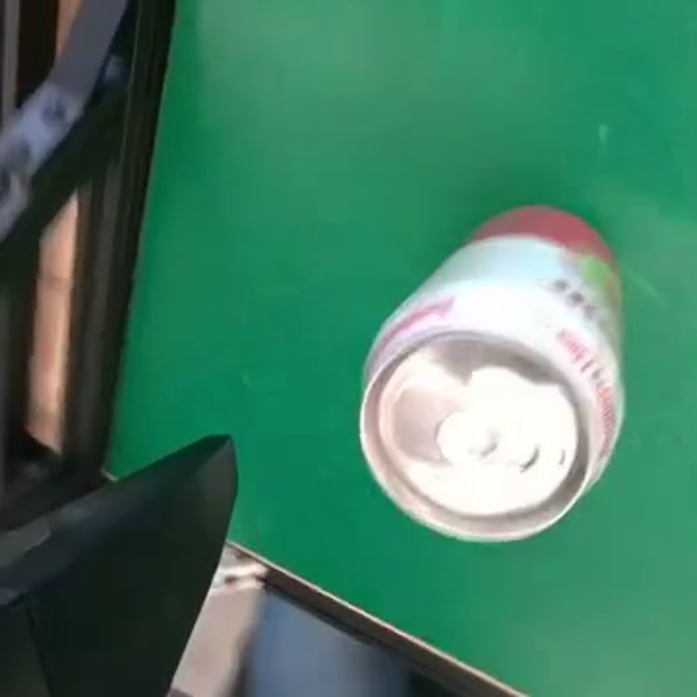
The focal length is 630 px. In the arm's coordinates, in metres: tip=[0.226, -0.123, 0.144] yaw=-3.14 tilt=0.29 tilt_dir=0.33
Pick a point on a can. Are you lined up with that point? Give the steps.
Can: at (494, 395)
Going straight down, the gripper lands at: (511, 356)
Error right in the image ≈ -0.004 m
Error up in the image ≈ -0.011 m
Image right, in the arm's axes = (cos(yaw), sin(yaw)) = (cos(-3.14), sin(-3.14)) = (-1.000, -0.002)
Image up, in the arm's axes = (-sin(yaw), cos(yaw)) = (0.002, -1.000)
Move = error right × image right + error up × image up = -0.004 × (-1.000, -0.002) + (-0.011) × (0.002, -1.000) = (0.004, 0.011) m
New position = tip + move = (0.226, -0.123) + (0.004, 0.011) = (0.230, -0.112) m
Distance to move = √(0.004² + 0.011²) = 0.012 m
Lined up (within 0.02 m)? 0.012 < 0.02, so yes
